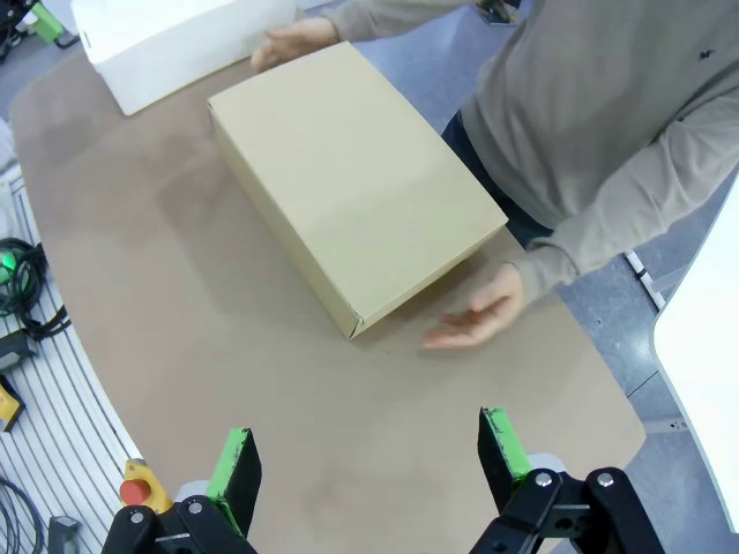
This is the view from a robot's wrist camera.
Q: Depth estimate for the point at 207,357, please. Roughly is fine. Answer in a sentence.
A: The distance between the lens and the point at 207,357 is 50 cm.
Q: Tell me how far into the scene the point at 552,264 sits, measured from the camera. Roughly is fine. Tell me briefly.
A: The depth at the point at 552,264 is 43 cm.
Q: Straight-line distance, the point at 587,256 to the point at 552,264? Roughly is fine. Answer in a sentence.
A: The point at 587,256 and the point at 552,264 sit about 4 cm from each other.
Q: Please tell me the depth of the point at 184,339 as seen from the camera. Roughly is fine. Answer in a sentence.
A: The point at 184,339 appears at a camera distance of 51 cm.
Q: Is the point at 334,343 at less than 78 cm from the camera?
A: Yes
